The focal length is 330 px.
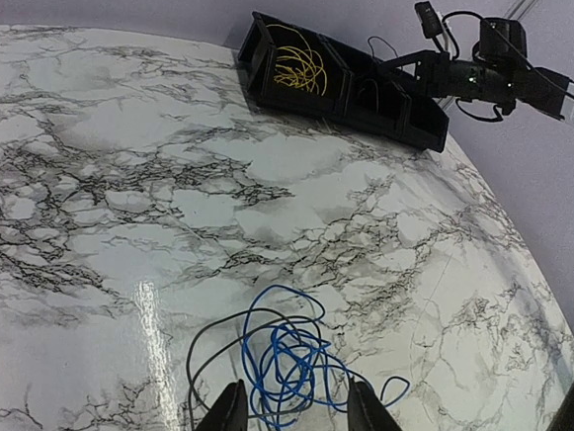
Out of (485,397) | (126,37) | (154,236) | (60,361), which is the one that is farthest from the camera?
(126,37)

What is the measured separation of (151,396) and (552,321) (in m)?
0.644

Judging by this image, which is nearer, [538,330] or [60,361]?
[60,361]

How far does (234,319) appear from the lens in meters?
0.233

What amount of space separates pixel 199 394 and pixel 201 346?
3.4 cm

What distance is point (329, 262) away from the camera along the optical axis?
0.308m

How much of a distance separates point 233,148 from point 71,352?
9.89 inches

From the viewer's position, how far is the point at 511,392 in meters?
0.304

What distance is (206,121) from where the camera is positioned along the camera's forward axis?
0.358 metres

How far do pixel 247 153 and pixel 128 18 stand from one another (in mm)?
328

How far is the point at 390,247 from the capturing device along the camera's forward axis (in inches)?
14.24

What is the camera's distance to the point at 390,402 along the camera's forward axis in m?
0.239

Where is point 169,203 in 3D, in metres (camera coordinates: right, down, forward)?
(-0.099, -0.011, 0.270)

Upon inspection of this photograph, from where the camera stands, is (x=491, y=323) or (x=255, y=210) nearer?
(x=255, y=210)

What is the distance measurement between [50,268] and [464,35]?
876 mm

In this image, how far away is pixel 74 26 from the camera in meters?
0.388

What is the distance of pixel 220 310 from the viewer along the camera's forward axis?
23.2 cm

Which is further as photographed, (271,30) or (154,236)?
(271,30)

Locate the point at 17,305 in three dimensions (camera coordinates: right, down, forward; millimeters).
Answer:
(-177, 57, 164)

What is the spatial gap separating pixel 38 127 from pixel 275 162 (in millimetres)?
252

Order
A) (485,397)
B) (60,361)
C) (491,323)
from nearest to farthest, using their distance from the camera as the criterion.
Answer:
(60,361) < (485,397) < (491,323)

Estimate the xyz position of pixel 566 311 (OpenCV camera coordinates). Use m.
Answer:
(0.604, 0.205, 0.524)

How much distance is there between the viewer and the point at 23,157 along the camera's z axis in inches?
8.87
